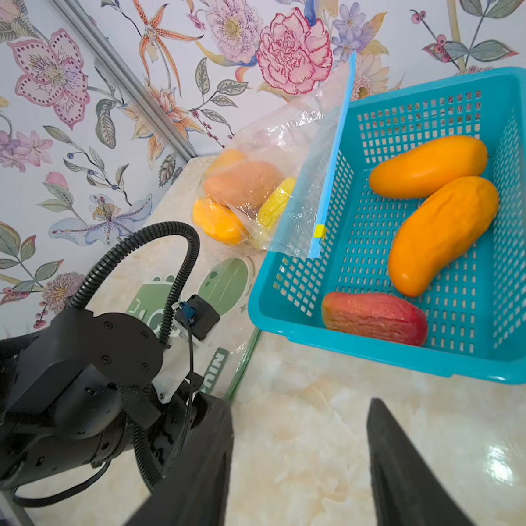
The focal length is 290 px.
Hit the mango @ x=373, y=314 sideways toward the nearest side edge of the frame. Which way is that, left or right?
right

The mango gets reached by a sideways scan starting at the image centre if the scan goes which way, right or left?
right

